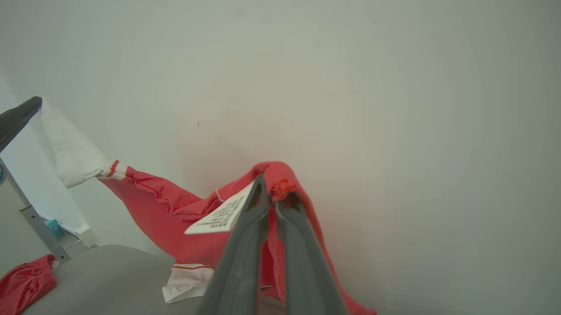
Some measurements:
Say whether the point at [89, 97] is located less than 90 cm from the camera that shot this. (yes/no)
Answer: Yes.
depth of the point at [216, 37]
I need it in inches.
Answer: 12.1 in.
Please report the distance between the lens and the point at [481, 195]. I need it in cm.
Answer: 22.3 cm.
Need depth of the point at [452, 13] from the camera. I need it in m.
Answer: 0.183 m.
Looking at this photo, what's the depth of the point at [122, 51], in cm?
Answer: 41.8 cm.
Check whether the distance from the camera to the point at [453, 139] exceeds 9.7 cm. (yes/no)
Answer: Yes.
